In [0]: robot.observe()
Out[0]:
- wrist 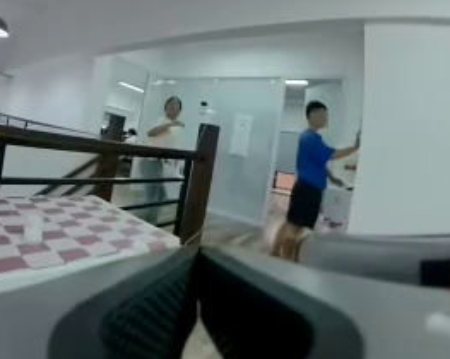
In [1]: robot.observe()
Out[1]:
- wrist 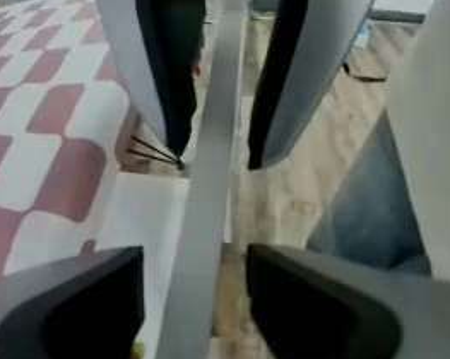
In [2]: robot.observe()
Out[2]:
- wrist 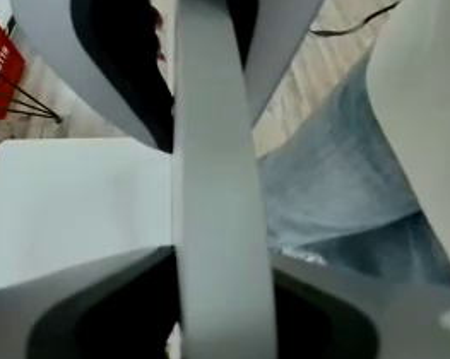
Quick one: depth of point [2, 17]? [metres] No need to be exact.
~0.9 m
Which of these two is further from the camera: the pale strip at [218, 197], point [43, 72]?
point [43, 72]
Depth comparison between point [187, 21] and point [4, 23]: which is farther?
point [4, 23]
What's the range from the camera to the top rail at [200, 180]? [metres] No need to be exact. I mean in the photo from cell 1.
~0.1 m
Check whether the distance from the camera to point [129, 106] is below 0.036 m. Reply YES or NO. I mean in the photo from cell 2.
NO
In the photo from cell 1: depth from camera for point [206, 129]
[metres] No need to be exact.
~0.1 m
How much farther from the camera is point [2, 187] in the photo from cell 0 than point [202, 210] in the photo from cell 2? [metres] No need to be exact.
0.8 m
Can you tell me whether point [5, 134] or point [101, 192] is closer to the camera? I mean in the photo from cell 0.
point [5, 134]
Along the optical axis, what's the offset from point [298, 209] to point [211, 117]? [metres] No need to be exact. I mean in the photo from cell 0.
~1.7 m
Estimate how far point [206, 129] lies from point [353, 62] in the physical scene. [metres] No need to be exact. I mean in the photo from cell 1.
~1.5 m
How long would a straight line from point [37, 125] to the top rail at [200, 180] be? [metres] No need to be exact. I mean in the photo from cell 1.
~0.3 m
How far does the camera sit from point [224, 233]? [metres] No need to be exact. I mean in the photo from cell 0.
~3.4 m
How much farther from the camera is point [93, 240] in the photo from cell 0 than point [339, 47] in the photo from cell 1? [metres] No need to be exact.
0.6 m
